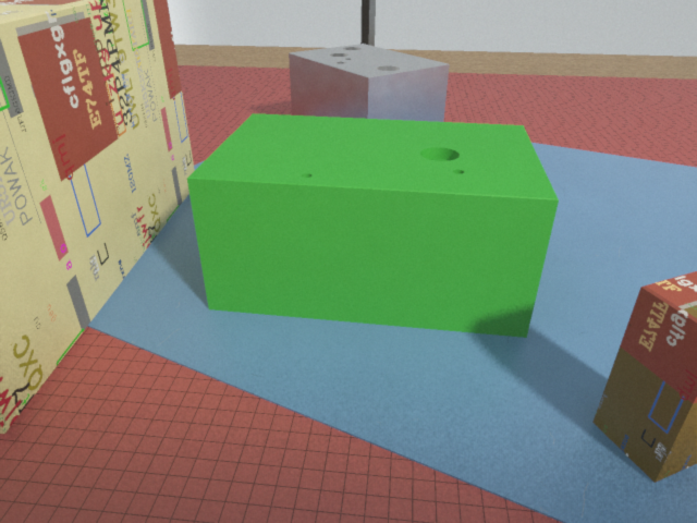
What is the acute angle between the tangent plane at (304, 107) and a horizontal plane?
90 deg

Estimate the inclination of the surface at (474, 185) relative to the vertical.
90 deg

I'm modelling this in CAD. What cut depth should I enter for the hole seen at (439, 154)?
6 mm

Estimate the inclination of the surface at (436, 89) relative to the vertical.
0 deg

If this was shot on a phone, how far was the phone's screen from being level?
58 deg

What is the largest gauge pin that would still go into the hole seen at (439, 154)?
20 mm

